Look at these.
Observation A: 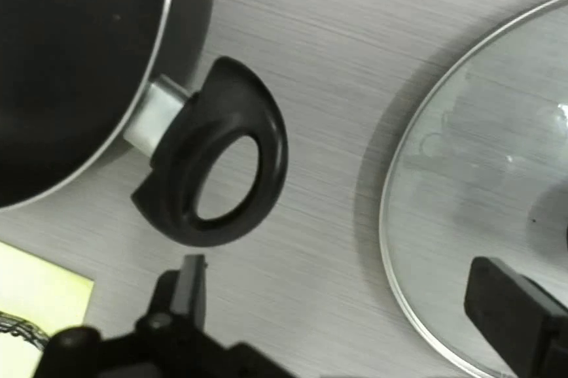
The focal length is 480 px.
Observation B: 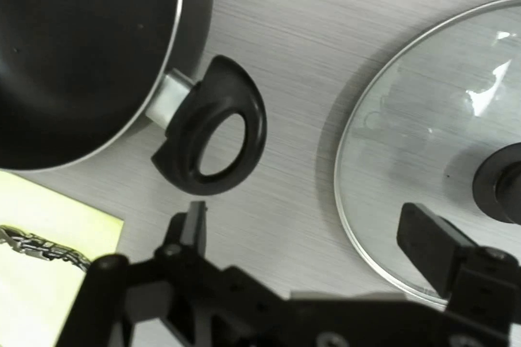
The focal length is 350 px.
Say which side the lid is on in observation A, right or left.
right

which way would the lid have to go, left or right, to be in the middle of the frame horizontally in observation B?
left

